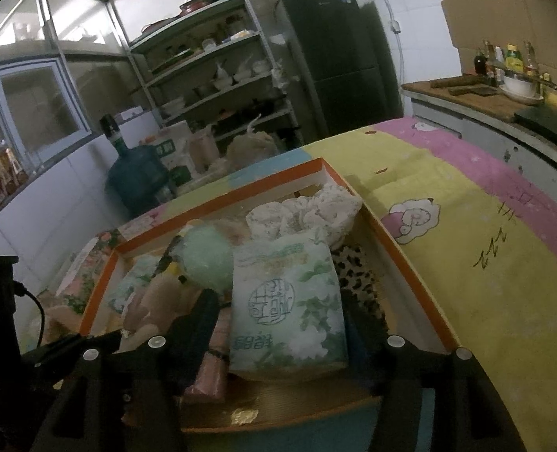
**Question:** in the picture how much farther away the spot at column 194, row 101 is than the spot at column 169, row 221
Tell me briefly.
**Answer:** Around 56.9 in, I think.

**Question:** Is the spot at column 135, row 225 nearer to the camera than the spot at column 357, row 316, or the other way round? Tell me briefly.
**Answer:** The spot at column 357, row 316 is closer to the camera.

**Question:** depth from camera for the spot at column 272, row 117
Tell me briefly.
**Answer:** The depth is 67.8 in.

